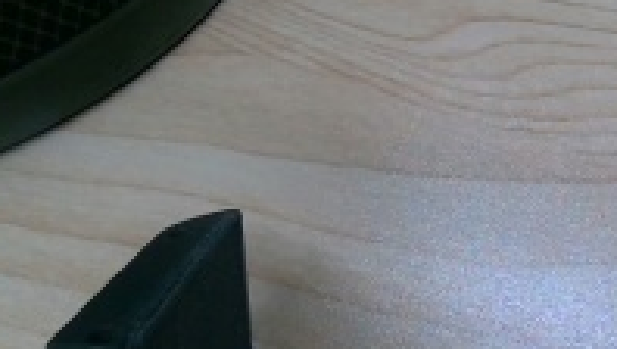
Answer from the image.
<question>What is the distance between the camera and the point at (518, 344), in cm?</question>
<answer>approximately 10.1 centimetres</answer>
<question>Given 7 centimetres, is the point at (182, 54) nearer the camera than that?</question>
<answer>no</answer>
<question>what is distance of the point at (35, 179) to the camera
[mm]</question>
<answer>approximately 131 millimetres</answer>
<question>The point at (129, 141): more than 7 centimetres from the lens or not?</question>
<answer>yes</answer>
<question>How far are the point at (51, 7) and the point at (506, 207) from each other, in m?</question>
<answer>approximately 0.081 metres</answer>
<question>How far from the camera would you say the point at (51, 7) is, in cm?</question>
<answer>approximately 11.8 centimetres</answer>
